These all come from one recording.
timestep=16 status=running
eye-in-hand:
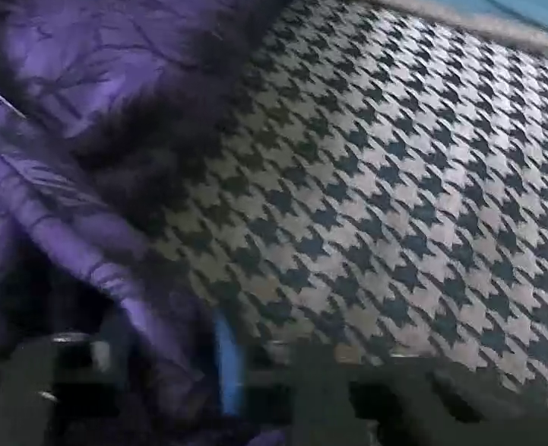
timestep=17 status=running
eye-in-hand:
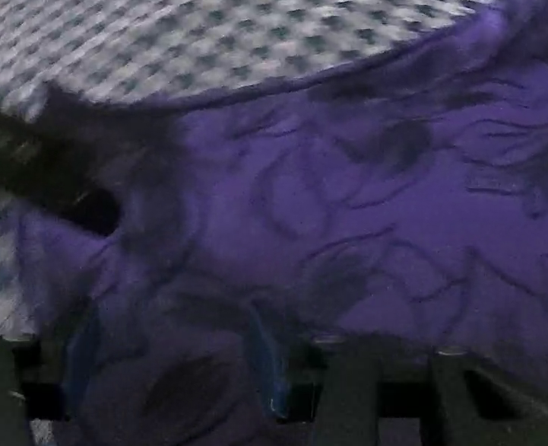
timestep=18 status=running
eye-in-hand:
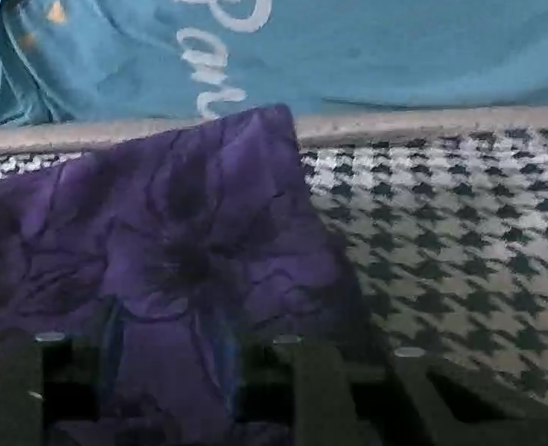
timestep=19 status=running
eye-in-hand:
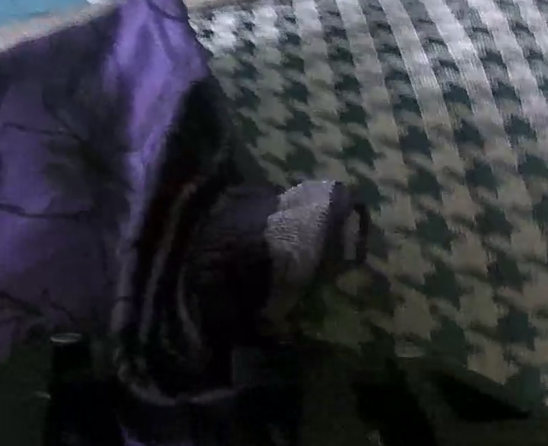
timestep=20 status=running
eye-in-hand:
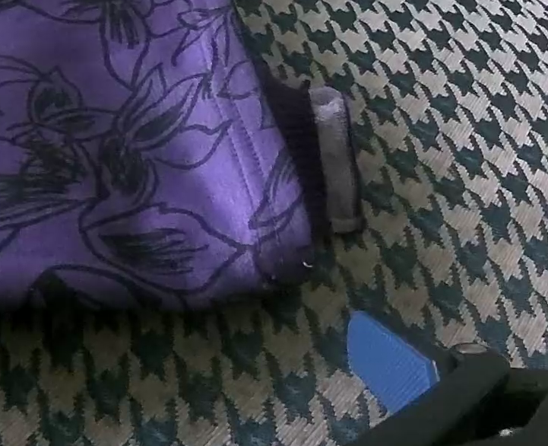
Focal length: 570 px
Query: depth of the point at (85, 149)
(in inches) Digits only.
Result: 7.9
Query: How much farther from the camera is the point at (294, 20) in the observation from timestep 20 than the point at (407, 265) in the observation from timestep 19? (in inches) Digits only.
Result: 3.5
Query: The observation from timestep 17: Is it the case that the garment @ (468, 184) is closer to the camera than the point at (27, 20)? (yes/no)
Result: yes
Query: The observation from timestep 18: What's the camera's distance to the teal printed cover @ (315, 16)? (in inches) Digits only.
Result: 14.6
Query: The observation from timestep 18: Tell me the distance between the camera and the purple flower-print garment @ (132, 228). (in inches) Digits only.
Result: 10.1
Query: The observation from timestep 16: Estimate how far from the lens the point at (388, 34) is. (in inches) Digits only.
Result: 16.0
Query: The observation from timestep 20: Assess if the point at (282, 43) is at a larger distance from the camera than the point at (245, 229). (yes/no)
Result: yes
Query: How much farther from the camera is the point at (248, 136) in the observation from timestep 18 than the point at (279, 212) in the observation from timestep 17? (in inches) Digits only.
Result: 1.9
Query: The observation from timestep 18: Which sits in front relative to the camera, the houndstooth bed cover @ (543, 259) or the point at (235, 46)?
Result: houndstooth bed cover @ (543, 259)
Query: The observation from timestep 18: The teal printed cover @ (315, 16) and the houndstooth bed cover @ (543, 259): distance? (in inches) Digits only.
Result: 8.6
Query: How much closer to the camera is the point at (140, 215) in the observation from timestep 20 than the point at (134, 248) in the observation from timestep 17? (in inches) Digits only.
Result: 1.2
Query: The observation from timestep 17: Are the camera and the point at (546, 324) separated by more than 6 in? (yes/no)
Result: yes
